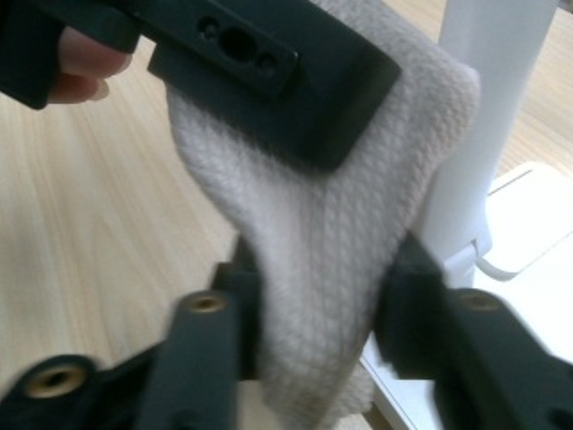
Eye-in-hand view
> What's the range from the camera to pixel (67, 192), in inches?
7.7
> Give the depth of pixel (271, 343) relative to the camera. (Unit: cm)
7.0
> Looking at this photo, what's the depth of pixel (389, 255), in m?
0.073
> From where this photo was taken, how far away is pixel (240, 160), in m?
0.077
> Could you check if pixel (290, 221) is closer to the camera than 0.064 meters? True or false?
False.
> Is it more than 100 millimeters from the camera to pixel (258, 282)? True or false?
False.
